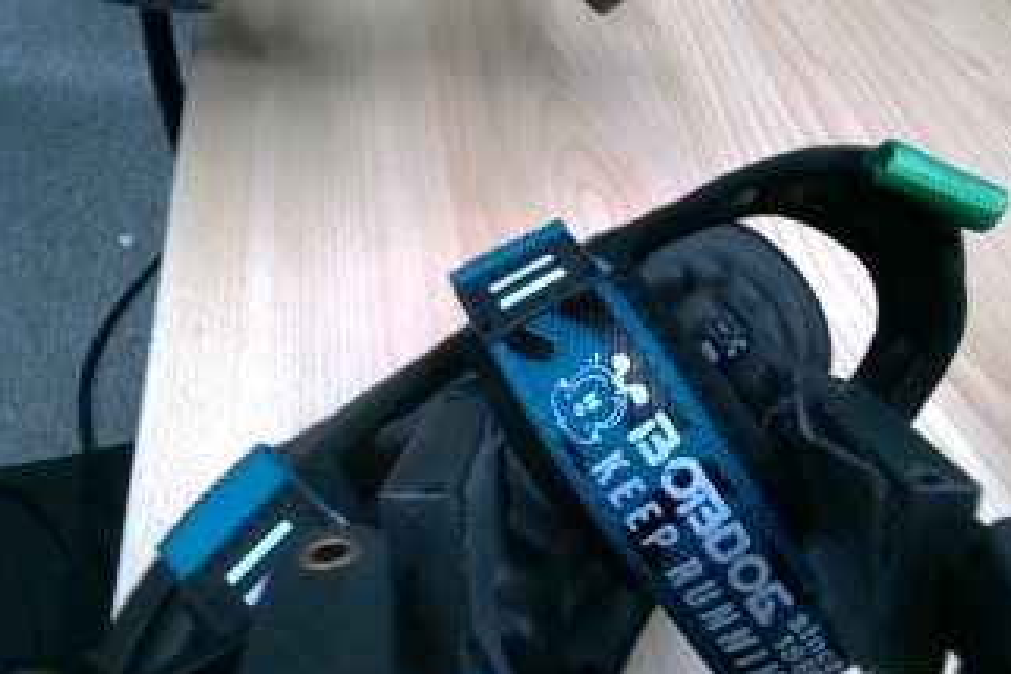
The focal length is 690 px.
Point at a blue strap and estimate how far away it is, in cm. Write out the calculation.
Location: (637, 448)
Endpoints: (587, 510), (715, 430)
Apparent size = √((715 − 587)² + (510 − 430)²) = 151 px
Real size ≈ 2.0 cm
Depth = focal length × real size / apparent size = 690 × 2.0 / 151 = 9.1 cm
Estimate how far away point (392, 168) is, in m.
0.226
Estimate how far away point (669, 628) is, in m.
0.158
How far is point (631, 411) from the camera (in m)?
0.088
